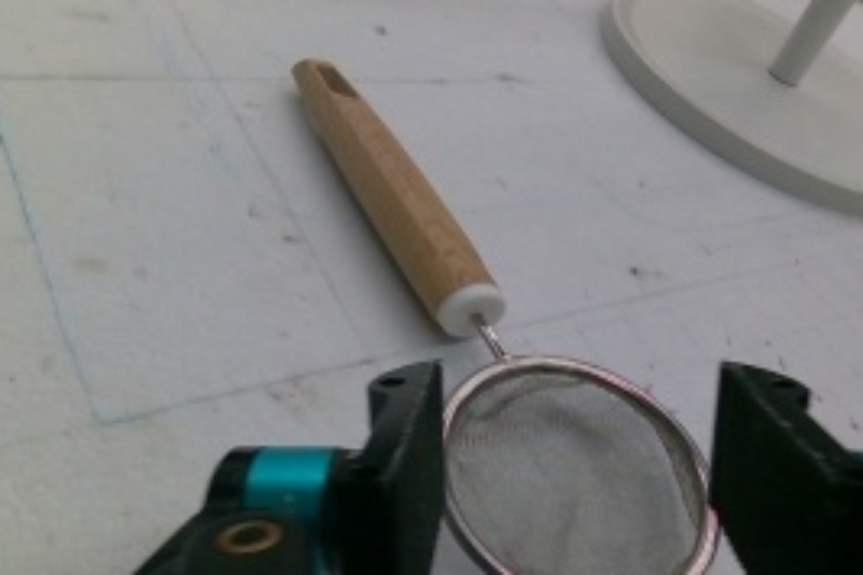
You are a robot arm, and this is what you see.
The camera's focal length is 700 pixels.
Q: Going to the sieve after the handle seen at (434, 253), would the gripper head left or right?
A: right
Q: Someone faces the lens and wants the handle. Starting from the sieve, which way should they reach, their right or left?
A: right
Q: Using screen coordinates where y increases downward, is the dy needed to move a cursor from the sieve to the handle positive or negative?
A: negative
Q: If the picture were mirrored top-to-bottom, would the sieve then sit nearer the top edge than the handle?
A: yes
